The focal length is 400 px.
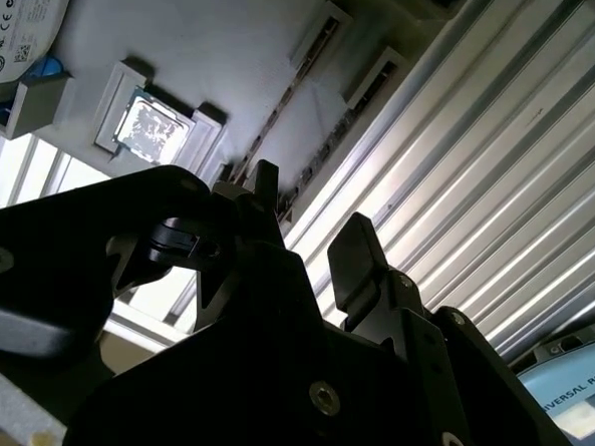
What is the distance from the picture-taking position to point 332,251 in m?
0.154

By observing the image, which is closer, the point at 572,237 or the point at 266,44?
the point at 266,44

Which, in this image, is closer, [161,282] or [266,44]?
[266,44]

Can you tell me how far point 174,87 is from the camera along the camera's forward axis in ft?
0.734

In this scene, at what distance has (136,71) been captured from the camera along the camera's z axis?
8.30 inches

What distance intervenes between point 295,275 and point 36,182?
0.247m

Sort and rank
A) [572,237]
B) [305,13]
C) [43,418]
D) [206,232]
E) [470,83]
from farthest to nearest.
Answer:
[572,237], [470,83], [305,13], [206,232], [43,418]

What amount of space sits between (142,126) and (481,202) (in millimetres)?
218

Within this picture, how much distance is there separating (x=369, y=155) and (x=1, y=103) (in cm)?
20.3

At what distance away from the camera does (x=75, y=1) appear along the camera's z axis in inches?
8.02

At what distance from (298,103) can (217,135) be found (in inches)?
2.01

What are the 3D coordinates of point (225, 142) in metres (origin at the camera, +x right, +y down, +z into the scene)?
(-0.044, -0.048, 0.238)

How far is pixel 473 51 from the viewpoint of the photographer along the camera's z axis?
0.719 ft

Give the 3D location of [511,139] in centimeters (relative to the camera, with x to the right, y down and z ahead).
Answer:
(13.1, -5.1, 24.3)

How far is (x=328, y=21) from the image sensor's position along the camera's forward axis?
18.9 centimetres

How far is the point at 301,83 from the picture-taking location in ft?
0.726

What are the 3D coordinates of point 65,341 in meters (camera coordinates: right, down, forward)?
(-0.037, 0.019, 0.062)

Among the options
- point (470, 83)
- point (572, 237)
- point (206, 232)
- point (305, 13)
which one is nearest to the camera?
point (206, 232)

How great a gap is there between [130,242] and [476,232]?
0.808 feet

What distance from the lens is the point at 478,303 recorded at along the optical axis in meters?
0.303

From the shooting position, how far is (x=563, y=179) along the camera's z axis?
25.5 centimetres

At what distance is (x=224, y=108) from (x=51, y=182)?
132 millimetres

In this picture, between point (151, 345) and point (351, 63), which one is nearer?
point (351, 63)
